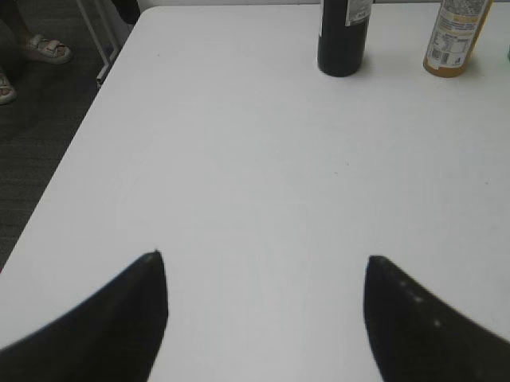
right shift needed to reach the bottle @ (460,17)? Yes.
Still short of the label @ (353,12) after the jaws advance 16 cm straight ahead? Yes.
to point at the label @ (353,12) how must the gripper move in left right and up down Right 10.7 cm, up 9.1 cm.
Along the tool's pointing axis, how far past the tip is the bottle @ (460,17)? 38.0 cm.
In the end effector frame, what up/down move lines me up with the bottle @ (460,17)? Up 8.4 cm.
